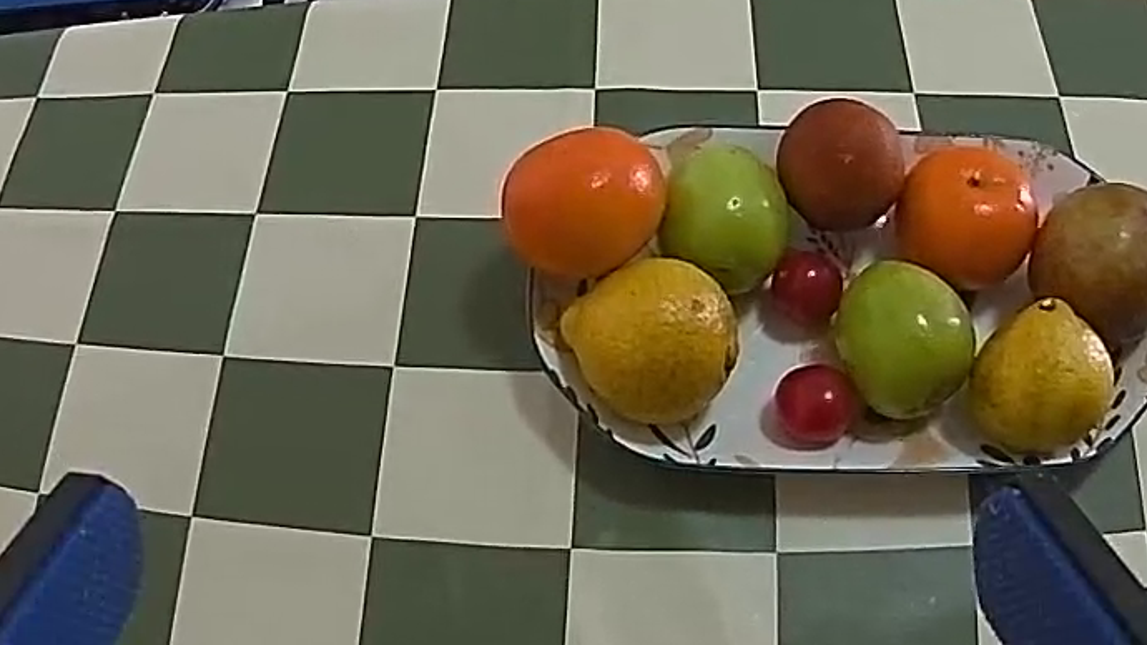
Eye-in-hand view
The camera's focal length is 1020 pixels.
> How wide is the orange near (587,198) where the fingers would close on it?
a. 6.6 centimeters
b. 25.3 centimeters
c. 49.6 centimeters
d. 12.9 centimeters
a.
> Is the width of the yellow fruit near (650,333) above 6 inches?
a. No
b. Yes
a.
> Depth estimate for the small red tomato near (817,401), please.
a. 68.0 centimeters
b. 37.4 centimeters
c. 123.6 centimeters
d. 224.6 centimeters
b.
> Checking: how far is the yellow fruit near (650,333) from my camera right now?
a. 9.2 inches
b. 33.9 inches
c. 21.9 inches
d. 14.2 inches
d.
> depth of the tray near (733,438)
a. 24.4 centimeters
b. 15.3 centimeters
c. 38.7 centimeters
c.
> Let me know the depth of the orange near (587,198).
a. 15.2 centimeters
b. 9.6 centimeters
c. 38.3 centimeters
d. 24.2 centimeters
c.
